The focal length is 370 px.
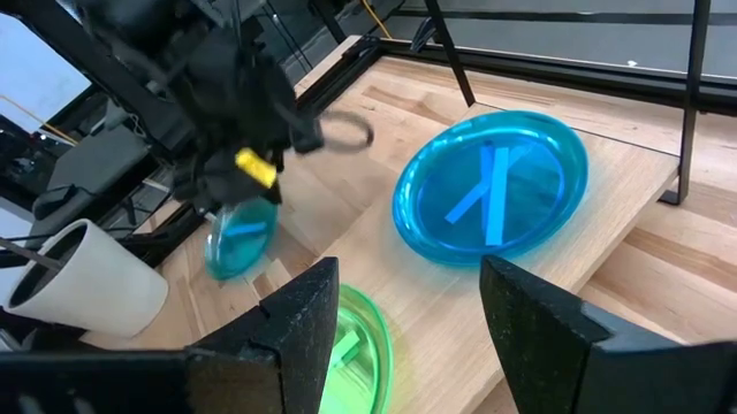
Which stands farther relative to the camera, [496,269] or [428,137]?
[428,137]

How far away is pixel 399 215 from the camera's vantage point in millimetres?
327

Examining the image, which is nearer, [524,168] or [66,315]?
[524,168]

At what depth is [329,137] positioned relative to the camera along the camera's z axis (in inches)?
23.38

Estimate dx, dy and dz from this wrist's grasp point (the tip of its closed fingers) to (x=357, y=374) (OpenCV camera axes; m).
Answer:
(-0.025, 0.101, 0.161)

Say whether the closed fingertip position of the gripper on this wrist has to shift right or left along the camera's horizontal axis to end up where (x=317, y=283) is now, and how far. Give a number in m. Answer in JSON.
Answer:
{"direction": "left", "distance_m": 0.024}

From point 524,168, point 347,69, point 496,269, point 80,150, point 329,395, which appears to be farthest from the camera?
point 80,150

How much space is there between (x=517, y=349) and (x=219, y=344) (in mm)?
62

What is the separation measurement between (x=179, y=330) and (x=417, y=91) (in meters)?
0.462

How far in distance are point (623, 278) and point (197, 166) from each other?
0.398m

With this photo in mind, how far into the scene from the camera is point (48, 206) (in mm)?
856

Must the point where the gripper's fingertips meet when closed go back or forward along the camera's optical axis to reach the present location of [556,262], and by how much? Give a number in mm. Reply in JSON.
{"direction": "forward", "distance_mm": 139}

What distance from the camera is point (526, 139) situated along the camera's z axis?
1.043ft

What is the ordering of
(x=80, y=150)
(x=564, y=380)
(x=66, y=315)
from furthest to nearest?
(x=80, y=150), (x=66, y=315), (x=564, y=380)

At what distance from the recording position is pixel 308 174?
0.560 m

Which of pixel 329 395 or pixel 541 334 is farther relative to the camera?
pixel 329 395

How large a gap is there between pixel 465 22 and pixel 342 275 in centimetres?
253.3

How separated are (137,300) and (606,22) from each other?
201.7 centimetres

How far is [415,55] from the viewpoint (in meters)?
0.609

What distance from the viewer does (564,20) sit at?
6.131ft

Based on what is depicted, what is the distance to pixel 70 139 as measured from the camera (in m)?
2.559

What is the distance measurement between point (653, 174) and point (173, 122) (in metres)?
0.566

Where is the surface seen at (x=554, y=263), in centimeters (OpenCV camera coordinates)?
(11.8, 3.6, 24.9)

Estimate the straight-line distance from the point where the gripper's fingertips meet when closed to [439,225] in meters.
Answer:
0.207

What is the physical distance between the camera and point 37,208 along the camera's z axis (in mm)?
860

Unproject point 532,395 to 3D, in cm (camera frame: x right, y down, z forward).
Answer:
(3.2, 3.9, 7.7)

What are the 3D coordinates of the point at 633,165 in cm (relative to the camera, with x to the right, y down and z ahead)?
(18.1, -3.1, 26.3)
